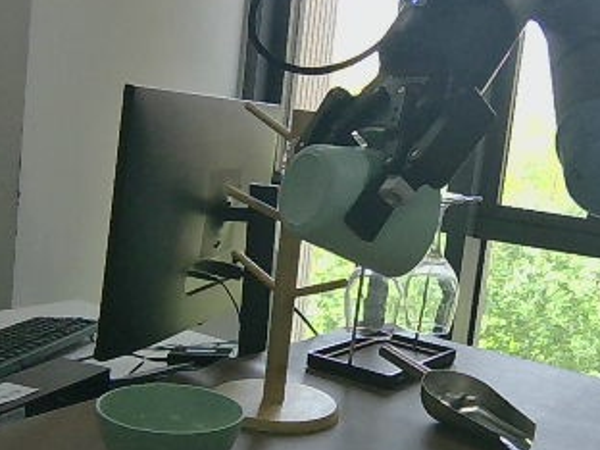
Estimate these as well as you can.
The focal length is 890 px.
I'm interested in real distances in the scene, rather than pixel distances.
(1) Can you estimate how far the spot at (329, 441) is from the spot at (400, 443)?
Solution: 7.8 cm
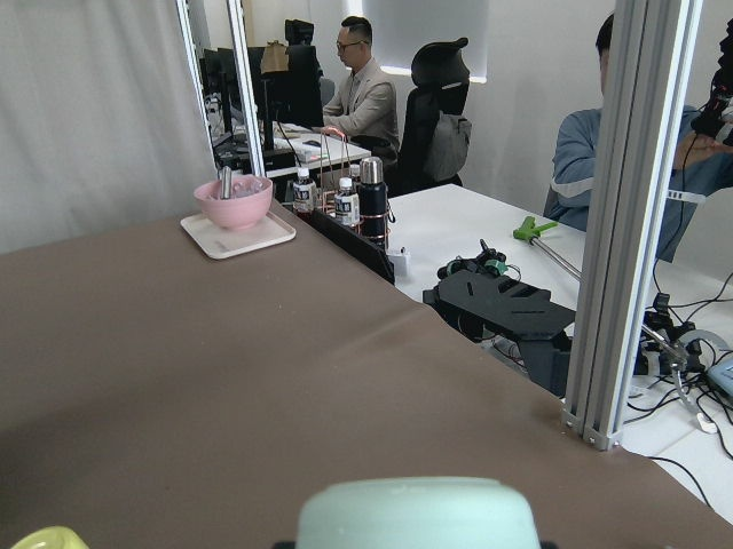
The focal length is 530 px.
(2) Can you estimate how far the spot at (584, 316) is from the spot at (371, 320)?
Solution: 41.4 cm
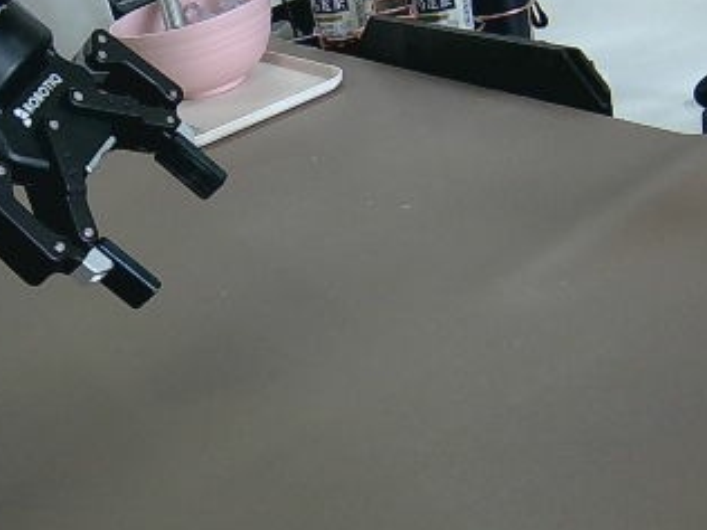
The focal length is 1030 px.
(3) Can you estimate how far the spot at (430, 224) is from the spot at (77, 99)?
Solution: 38.6 cm
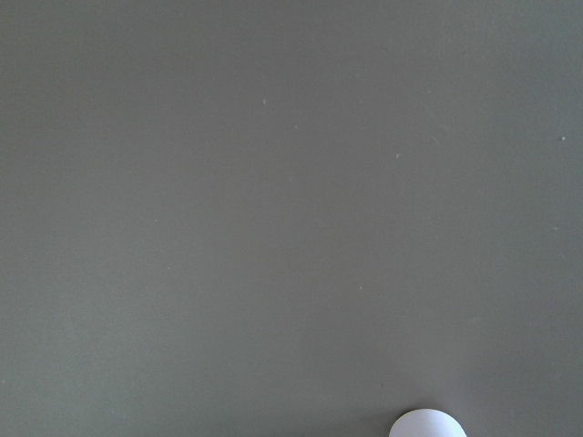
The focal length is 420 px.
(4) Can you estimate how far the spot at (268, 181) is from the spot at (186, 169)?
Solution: 6.0 cm
